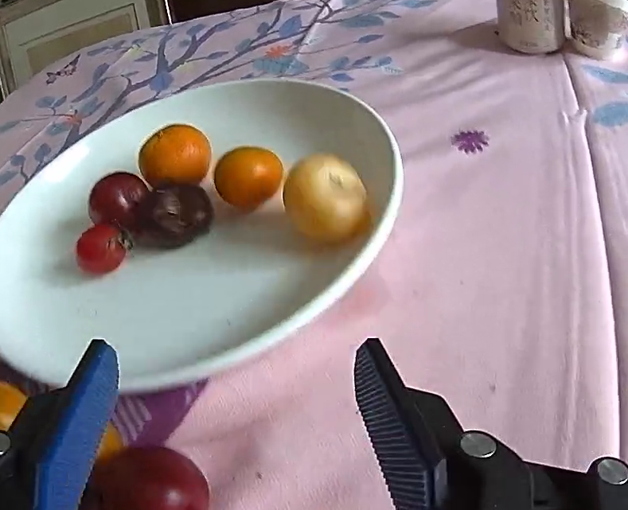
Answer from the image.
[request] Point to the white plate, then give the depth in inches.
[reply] (204, 320), 9.0 inches
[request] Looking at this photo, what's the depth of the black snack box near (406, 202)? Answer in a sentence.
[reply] I can't see the black snack box here.
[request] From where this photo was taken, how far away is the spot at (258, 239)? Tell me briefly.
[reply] About 10.4 inches from the camera.
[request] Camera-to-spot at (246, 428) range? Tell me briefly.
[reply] Somewhere near 7.5 inches.
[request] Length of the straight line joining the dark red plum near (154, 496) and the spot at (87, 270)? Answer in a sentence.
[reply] I'd say 6.1 inches.
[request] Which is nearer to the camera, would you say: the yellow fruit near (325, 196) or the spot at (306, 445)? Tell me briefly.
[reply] Should be the spot at (306, 445).
